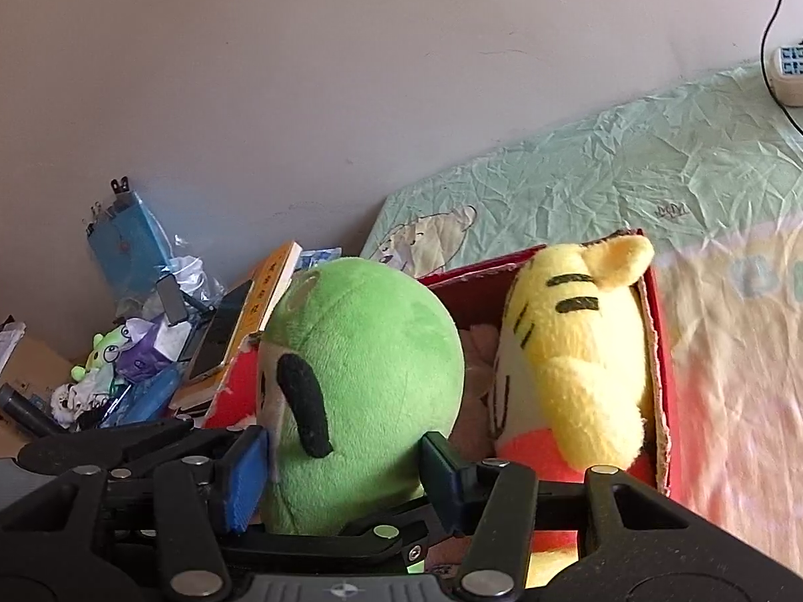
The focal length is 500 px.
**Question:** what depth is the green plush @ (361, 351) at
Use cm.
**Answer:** Maybe 13.5 centimetres.

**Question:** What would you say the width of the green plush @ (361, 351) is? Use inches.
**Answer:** roughly 2.4 inches

